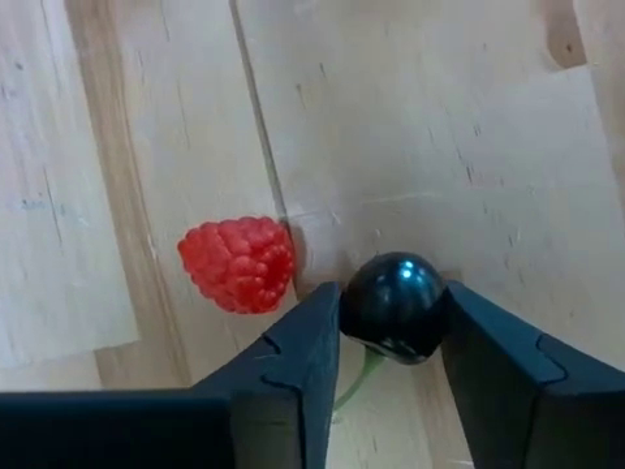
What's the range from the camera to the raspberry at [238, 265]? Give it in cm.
9.3 centimeters.
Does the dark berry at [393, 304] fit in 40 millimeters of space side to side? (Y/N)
Y.
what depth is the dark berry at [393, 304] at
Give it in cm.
9.2 centimeters.
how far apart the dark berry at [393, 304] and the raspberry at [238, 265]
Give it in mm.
35 millimeters.
